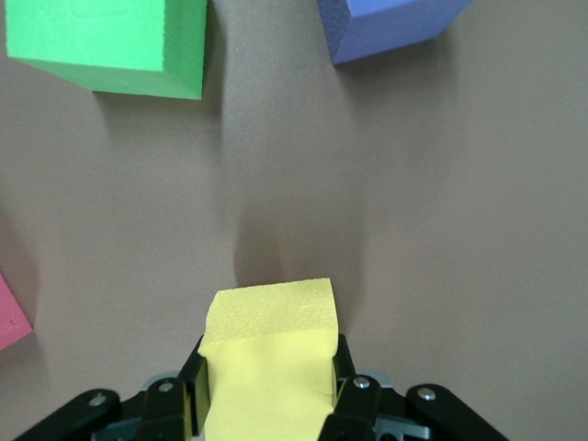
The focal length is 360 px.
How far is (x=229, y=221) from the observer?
207 millimetres

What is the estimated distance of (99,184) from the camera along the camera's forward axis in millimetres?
203

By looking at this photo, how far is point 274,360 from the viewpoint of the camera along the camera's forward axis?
0.436 feet

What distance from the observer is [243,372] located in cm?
13.4

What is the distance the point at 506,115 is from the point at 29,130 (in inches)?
10.66

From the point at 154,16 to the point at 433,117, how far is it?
5.87 inches

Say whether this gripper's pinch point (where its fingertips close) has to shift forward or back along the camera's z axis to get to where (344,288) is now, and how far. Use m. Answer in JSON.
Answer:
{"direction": "forward", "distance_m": 0.051}

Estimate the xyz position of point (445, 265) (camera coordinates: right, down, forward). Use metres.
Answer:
(0.090, 0.026, 0.214)

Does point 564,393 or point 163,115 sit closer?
point 163,115

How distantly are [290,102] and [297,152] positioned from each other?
0.028m

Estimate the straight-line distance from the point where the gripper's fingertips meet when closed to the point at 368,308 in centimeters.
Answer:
7.7

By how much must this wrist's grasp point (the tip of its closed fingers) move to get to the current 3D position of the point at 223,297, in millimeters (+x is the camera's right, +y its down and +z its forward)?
(-26, -22, 15)

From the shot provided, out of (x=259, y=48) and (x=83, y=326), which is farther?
(x=83, y=326)

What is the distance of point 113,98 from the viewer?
19.5cm

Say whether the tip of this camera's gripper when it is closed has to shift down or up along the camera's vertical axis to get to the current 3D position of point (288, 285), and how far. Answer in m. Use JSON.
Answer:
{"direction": "up", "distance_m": 0.028}

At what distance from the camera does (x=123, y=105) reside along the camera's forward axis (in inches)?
7.69

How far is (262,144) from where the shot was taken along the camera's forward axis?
20.1 centimetres

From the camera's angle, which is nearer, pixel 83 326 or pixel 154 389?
pixel 154 389

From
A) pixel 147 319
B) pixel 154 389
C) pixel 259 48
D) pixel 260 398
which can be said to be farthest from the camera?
pixel 147 319

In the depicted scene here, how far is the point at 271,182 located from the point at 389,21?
3.88 inches

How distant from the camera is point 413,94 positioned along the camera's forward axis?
7.85 inches

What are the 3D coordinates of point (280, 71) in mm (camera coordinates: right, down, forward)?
(-9, -83, 195)

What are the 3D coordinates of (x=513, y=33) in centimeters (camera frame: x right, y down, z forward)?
(12.1, -10.5, 19.6)

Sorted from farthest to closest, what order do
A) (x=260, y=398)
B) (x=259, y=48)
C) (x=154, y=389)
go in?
(x=259, y=48)
(x=260, y=398)
(x=154, y=389)

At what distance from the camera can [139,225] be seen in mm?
207

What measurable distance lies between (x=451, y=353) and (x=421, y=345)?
0.020 metres

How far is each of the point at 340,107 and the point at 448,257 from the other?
4.34 inches
